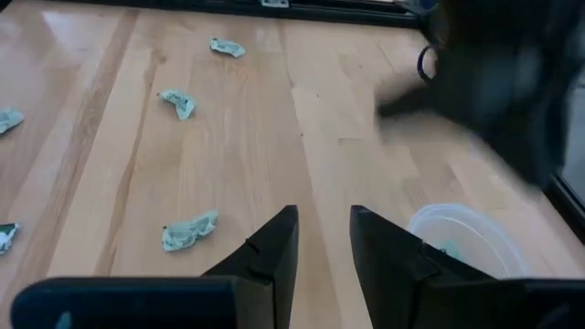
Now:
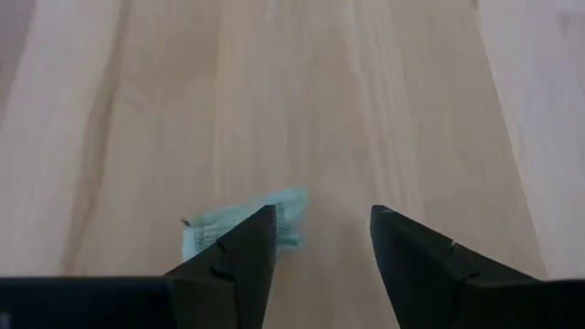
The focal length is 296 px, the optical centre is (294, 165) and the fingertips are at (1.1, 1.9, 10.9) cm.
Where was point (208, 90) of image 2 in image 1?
[176, 172]
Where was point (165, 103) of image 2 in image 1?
[156, 179]
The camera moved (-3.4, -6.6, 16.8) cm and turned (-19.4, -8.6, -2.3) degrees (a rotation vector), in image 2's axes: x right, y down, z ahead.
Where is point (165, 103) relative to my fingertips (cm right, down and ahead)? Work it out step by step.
Same point in image 1: (156, 179)
Lens distortion: small
Without the rotation = (156, 179) rotated by (19.4, 8.6, 2.3) degrees = (204, 73)
Disparity in x = 204 - 165 = 39 px
Pixels from centre = 204 - 294 = -90 px
Depth = (focal length * move right - pixels from centre * move ahead) / disparity = (296 * (-3.4) - (-90) * 16.8) / 39 = (-1006.4 - (-1512)) / 39 = 505.6 / 39 = 13.0 cm
Right of the camera = (x - centre x) * depth / focal length = (165 - 294) * 13.0 / 296 = -5.7 cm
Down from the camera = (y - centre y) * depth / focal length = (103 - 165) * 13.0 / 296 = -2.7 cm
From the fingertips = (right, down, depth) - fingertips = (-5.7, -2.7, 13.0) - (1.1, 1.9, 10.9) = (-6.8, -4.6, 2.1) cm
Would the fingertips close on that exact spot? no
